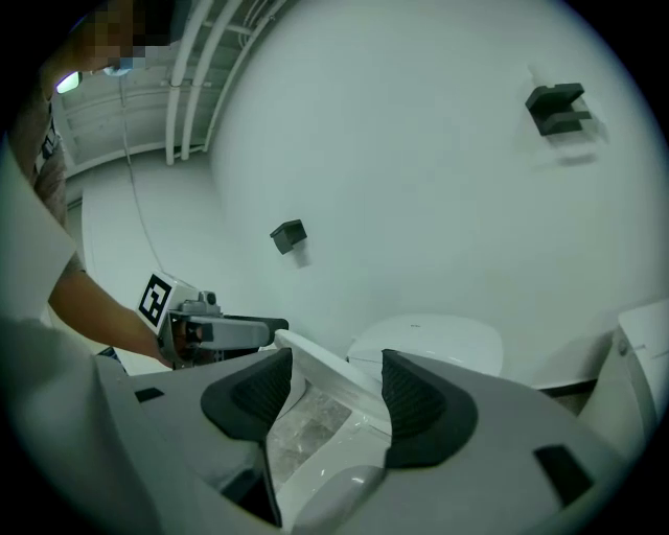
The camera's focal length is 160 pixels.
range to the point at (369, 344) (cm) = 39
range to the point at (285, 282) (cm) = 106
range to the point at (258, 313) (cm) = 156
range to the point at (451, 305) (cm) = 46
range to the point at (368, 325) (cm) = 73
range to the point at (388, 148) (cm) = 41
